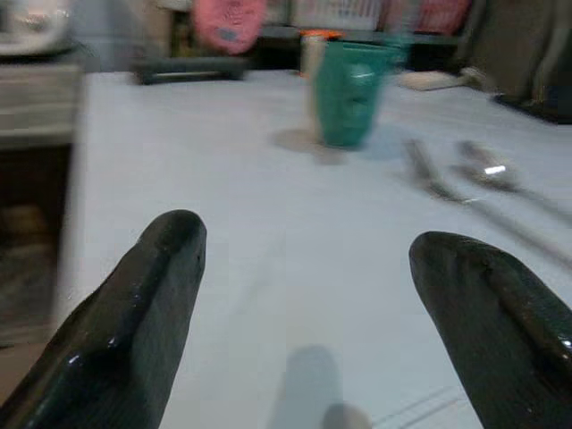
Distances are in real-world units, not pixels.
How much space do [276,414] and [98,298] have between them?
94 mm

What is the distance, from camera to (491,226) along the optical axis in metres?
0.26

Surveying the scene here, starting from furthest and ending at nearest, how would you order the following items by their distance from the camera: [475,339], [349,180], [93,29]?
[93,29], [349,180], [475,339]

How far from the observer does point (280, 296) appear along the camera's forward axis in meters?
0.18

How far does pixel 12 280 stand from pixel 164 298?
0.96 m

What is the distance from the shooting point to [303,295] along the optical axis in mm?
185

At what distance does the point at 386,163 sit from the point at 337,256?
167mm

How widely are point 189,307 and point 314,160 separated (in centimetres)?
26.7

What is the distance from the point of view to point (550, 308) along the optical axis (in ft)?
0.21

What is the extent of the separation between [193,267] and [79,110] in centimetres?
43.4

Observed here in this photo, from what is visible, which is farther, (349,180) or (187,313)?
(349,180)

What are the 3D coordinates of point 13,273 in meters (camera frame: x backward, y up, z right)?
(-0.822, -0.138, -0.632)

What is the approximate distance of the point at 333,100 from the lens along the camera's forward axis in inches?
13.24

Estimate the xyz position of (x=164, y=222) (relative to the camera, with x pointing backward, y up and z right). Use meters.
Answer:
(-0.089, -0.002, -0.031)

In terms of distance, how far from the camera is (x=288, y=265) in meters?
0.20

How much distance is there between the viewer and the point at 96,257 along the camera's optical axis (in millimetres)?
200

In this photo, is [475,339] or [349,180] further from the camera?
[349,180]

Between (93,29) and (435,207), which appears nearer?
(435,207)

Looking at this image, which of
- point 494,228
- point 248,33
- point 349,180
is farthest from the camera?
point 248,33

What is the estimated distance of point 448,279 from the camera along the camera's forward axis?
3.37 inches

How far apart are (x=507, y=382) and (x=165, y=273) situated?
0.07m

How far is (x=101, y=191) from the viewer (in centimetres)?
26.7

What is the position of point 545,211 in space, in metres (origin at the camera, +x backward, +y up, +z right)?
(-0.286, 0.002, 0.204)
